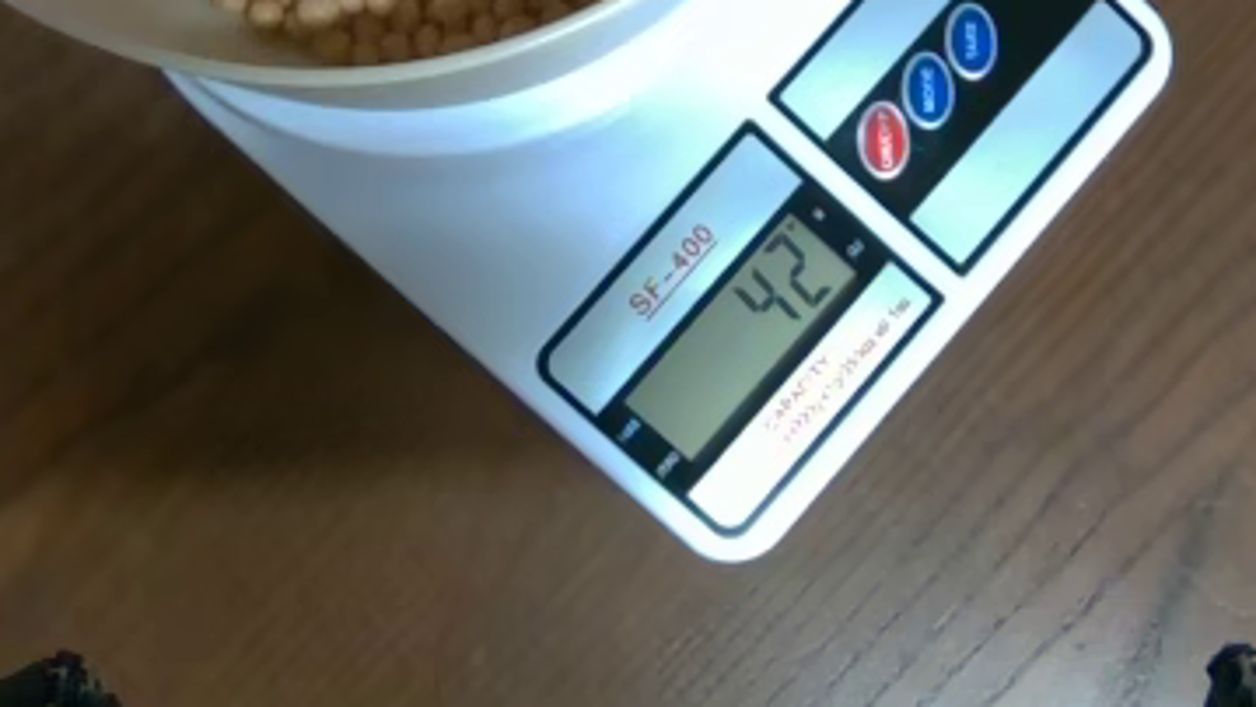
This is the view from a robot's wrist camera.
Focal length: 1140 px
1. In this photo, which way must the red button travel vertically to reach the white scale at x=708, y=267: up or down?
down
2. Is a gripper opening of 8 mm too small to fit around the display?
yes
3. which way must the red button travel sideways to end up centred in the photo?
left
4. What camera-frame translation would place the display at x=785, y=288 exactly where the white scale at x=708, y=267 is (left/right, up/down, forward/back)? Report lengths in millimeters. Use signs: + is left and up and forward.
16, 4, -1
